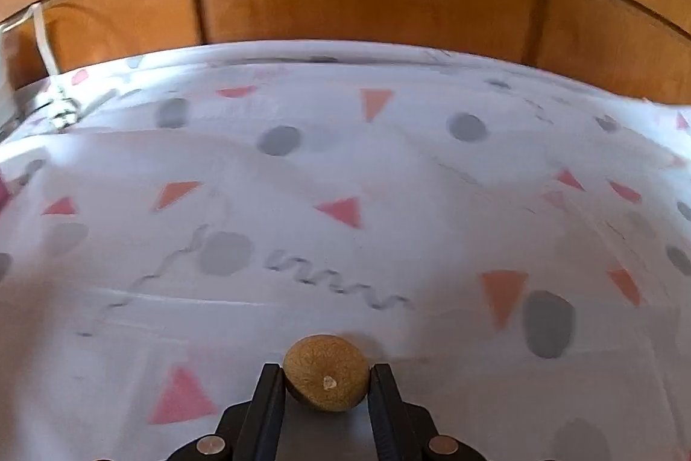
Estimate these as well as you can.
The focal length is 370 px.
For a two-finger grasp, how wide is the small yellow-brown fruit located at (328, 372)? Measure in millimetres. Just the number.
27
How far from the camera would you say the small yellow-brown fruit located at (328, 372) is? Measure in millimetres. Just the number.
114
